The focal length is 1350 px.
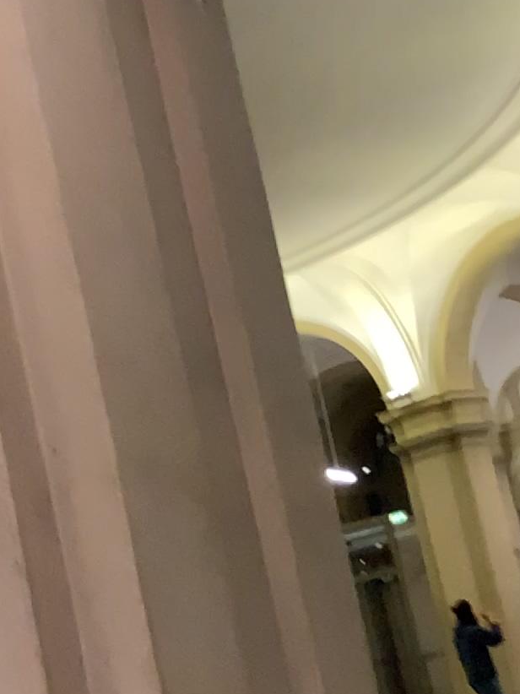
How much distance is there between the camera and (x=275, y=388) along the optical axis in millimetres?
4387

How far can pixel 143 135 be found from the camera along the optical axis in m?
3.95

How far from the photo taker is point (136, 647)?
3083 mm

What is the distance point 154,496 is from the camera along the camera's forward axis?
10.8 feet

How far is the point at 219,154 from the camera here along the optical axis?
452 cm

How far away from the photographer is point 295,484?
14.1 ft

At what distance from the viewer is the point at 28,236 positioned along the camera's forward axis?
333cm

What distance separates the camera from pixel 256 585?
3.89m

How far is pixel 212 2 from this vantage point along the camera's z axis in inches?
193
